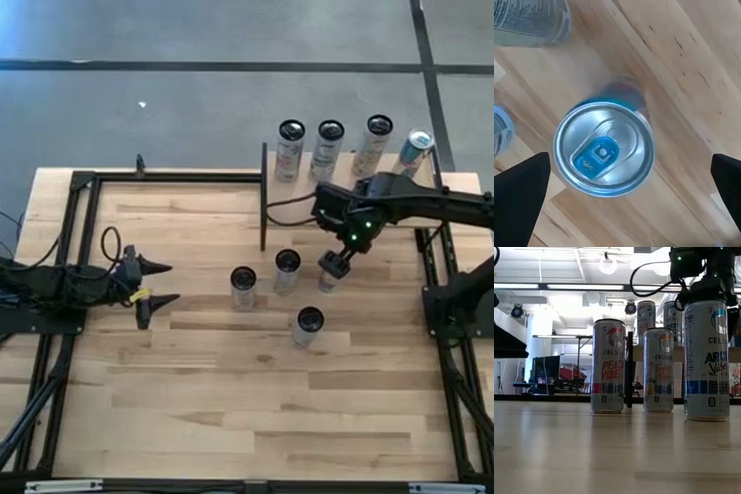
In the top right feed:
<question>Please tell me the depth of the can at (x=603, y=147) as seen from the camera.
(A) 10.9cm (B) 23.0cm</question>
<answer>(A)</answer>
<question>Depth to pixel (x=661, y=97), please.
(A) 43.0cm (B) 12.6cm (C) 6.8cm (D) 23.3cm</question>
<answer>(D)</answer>
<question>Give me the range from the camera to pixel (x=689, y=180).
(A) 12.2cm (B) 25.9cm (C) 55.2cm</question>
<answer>(B)</answer>
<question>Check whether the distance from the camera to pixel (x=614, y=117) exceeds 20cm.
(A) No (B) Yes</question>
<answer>(A)</answer>
